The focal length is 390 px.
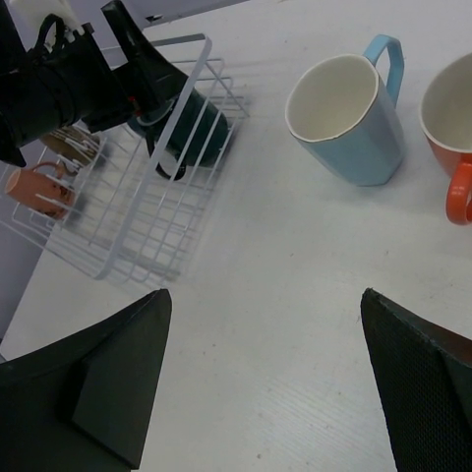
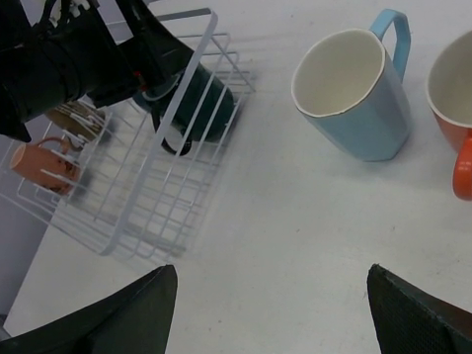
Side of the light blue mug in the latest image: right.
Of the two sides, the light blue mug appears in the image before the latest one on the right.
